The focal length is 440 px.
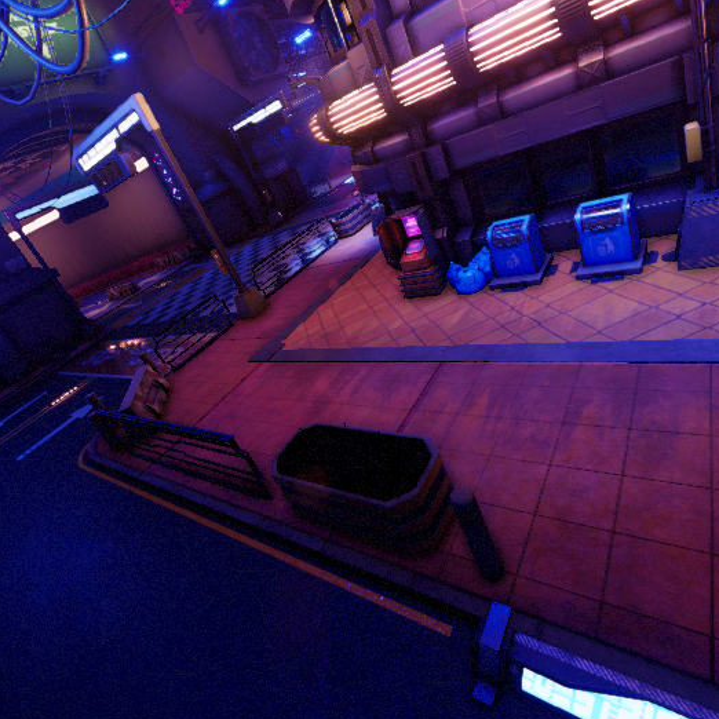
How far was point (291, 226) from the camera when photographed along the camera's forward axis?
2857 centimetres

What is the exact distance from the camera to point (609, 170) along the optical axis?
898 centimetres

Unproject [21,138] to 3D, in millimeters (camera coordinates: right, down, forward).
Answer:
(-19988, -13073, 23725)

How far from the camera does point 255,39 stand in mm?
26601

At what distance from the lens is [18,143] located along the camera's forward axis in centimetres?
2528

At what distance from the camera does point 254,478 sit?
23.6ft

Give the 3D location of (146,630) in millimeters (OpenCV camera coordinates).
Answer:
(-2764, 3457, 5765)

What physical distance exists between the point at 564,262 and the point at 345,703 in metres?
8.39

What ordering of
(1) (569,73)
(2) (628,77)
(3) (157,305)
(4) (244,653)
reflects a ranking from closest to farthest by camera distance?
1. (4) (244,653)
2. (2) (628,77)
3. (1) (569,73)
4. (3) (157,305)

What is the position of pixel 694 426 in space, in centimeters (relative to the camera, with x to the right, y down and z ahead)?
(357, 69, 507)

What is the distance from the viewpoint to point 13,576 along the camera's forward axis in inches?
308

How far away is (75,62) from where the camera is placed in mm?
9065

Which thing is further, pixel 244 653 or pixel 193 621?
pixel 193 621

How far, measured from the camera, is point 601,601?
13.2ft

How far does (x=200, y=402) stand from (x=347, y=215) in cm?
1151

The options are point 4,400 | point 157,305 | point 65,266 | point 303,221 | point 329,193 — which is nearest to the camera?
point 4,400

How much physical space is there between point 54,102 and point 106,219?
16.6 m

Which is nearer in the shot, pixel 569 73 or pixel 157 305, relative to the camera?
pixel 569 73

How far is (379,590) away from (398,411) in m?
2.80

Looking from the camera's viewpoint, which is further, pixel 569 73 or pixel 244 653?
pixel 569 73

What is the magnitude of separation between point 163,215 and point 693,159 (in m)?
38.0

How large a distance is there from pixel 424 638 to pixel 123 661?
3.81 m

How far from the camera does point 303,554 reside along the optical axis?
5838mm
